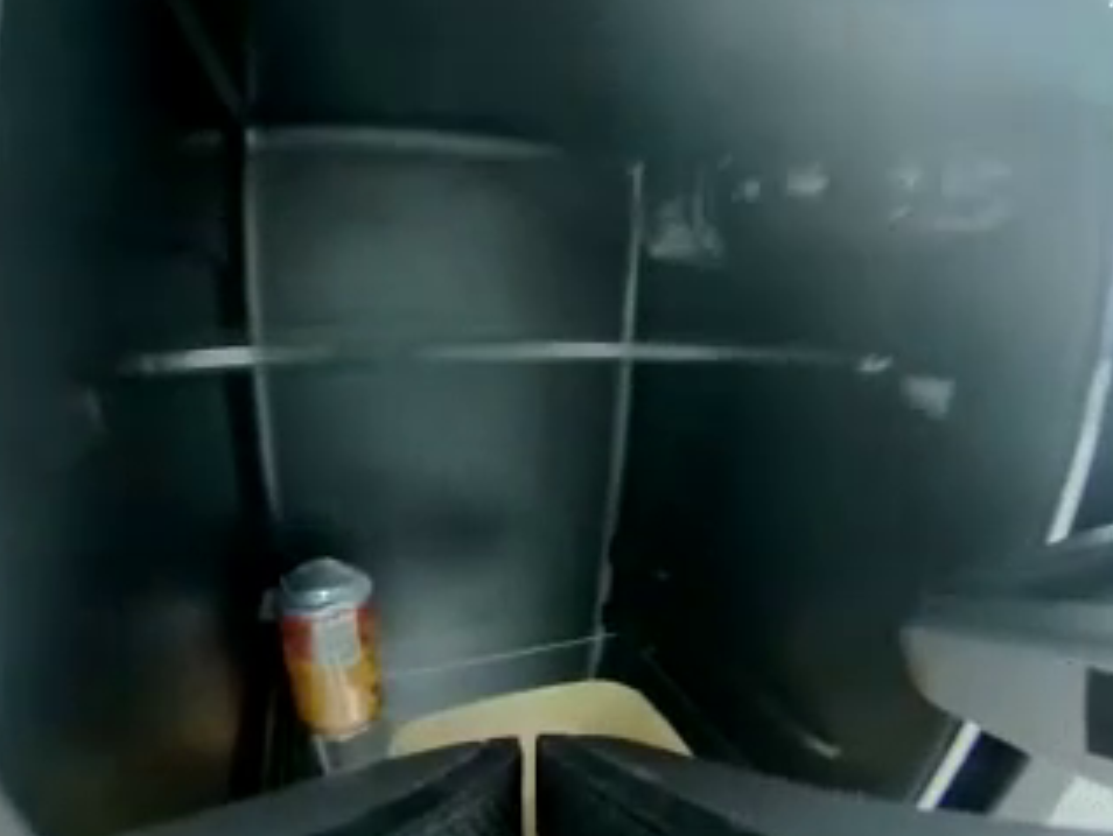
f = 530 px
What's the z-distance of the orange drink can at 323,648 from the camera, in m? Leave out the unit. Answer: 0.30
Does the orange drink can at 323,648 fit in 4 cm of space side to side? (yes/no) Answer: No.
